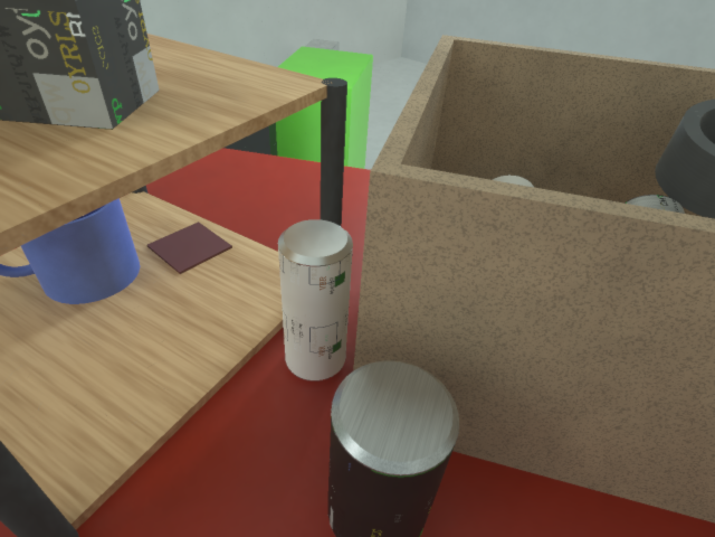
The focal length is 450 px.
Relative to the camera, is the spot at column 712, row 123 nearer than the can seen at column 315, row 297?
no
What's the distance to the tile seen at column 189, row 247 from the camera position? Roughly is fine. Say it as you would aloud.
four hundred ninety-eight millimetres
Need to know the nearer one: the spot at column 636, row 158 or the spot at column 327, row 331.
the spot at column 327, row 331
